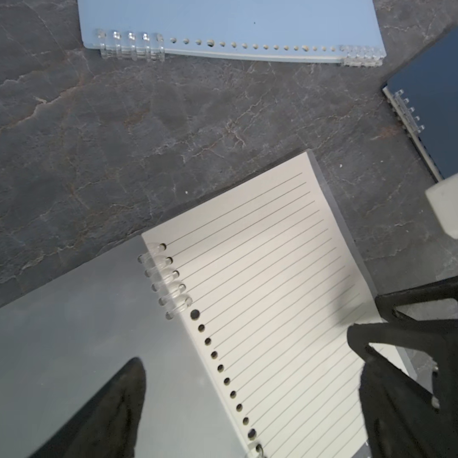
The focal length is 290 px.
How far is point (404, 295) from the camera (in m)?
0.222
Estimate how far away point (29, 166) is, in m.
0.177
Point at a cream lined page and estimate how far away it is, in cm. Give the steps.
Pixel: (256, 248)
Opposite edges: (203, 362), (367, 286)
Span in the image = √((367 − 203)² + (362 − 286)²) = 181 px
Real span ≈ 14.5 cm
Depth = focal length × real span ÷ span in the image = 290 × 14.5 ÷ 181 = 23.2 cm
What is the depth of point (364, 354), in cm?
20.0
